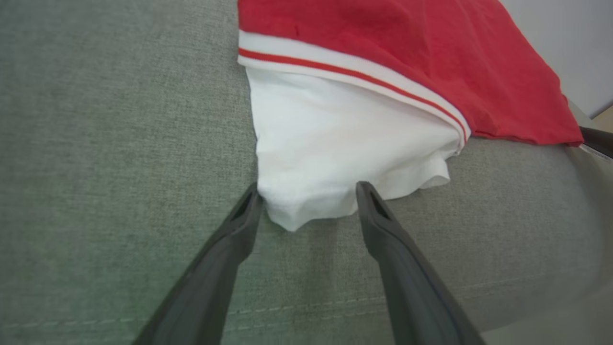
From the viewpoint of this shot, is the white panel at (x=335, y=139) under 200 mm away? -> Yes
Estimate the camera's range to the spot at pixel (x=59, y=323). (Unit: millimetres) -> 73
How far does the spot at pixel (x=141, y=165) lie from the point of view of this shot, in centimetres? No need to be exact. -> 9
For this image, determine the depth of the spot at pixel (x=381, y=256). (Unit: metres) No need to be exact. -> 0.08
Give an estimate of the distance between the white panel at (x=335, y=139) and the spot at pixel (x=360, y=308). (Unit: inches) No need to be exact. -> 3
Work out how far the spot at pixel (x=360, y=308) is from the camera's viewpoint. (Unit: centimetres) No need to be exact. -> 11
